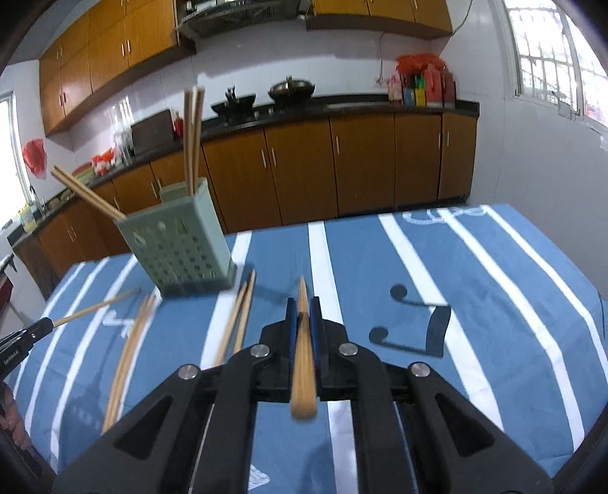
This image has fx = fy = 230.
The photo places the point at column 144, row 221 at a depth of 23 cm.
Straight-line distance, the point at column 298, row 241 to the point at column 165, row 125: 187 cm.
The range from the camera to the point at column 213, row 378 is 6 cm.
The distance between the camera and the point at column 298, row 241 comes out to 39 cm.
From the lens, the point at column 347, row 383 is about 6 cm away.
